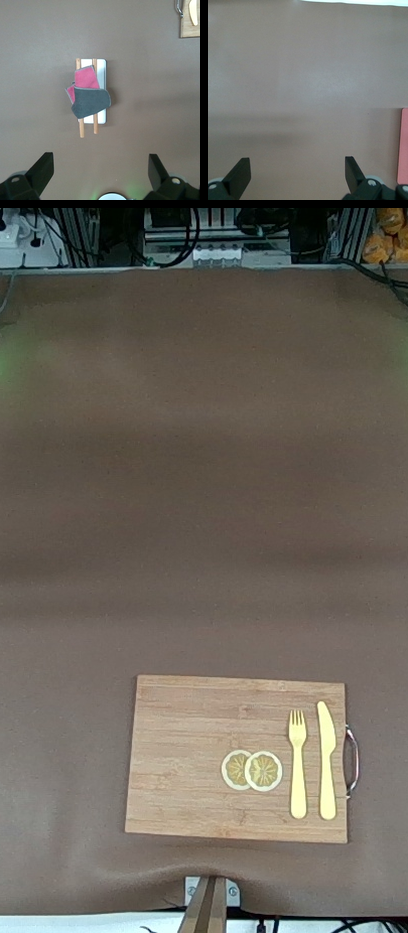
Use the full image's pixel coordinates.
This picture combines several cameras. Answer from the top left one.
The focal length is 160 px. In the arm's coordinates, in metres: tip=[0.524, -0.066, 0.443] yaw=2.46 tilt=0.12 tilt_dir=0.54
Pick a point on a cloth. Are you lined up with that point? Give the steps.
Cloth: pixel (87, 95)
Going straight down, the gripper lands at: (113, 94)
Error right in the image ≈ -0.074 m
Error up in the image ≈ 0.018 m
Image right, in the arm's axes = (cos(yaw), sin(yaw)) = (cos(2.46), sin(2.46)) = (-0.777, 0.630)
Image up, in the arm's axes = (-sin(yaw), cos(yaw)) = (-0.630, -0.777)
Move = error right * image right + error up * image up = -0.074 * (-0.777, 0.630) + 0.018 * (-0.630, -0.777) = (0.046, -0.061) m
Goal = tip + move = (0.524, -0.066) + (0.046, -0.061) = (0.570, -0.127) m
Distance to move = sqrt(0.046^2 + (-0.061)^2) = 0.076 m
Lined up (within 0.02 m)? 0.076 >= 0.02, so no
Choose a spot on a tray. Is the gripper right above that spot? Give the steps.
Tray: pixel (101, 69)
Going straight down, the gripper lands at: (113, 94)
Error right in the image ≈ -0.042 m
Error up in the image ≈ 0.093 m
Image right, in the arm's axes = (cos(yaw), sin(yaw)) = (cos(2.46), sin(2.46)) = (-0.777, 0.630)
Image up, in the arm's axes = (-sin(yaw), cos(yaw)) = (-0.630, -0.777)
Move = error right * image right + error up * image up = -0.042 * (-0.777, 0.630) + 0.093 * (-0.630, -0.777) = (-0.026, -0.099) m
Goal = tip + move = (0.524, -0.066) + (-0.026, -0.099) = (0.498, -0.165) m
Distance to move = sqrt((-0.026)^2 + (-0.099)^2) = 0.102 m
Lined up (within 0.02 m)? 0.102 >= 0.02, so no
